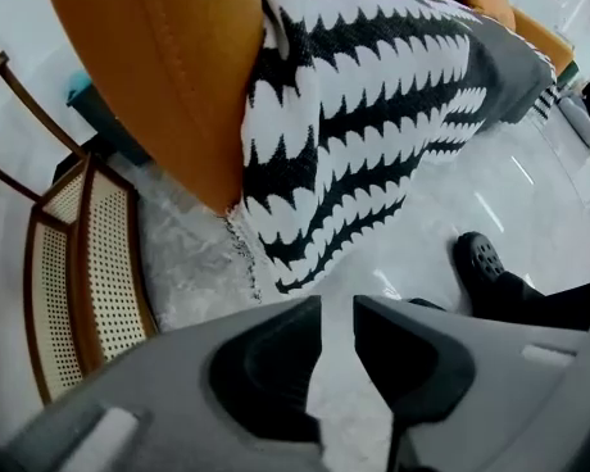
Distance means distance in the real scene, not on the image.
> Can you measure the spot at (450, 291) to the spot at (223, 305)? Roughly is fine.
49 cm
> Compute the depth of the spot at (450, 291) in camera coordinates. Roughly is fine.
33 cm
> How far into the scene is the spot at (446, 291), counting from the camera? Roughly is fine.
33 cm
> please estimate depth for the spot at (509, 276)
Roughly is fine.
24 cm
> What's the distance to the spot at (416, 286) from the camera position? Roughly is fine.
34 cm
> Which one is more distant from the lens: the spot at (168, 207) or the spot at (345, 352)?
the spot at (168, 207)
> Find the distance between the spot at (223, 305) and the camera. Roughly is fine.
42 cm
